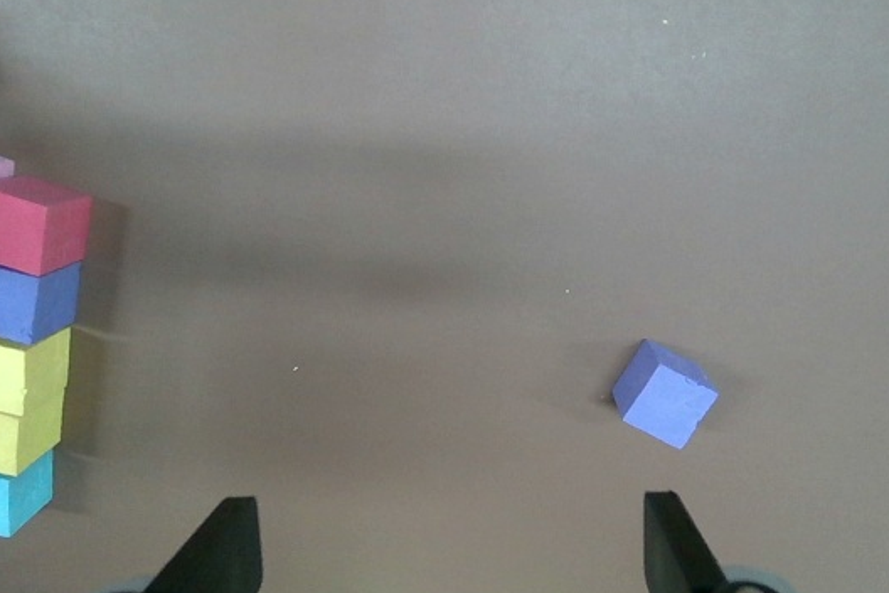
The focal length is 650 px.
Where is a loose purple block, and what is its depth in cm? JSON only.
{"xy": [664, 395], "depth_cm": 53.6}
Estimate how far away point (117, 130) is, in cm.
54.7
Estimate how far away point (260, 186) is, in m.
0.556
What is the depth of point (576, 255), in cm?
56.4
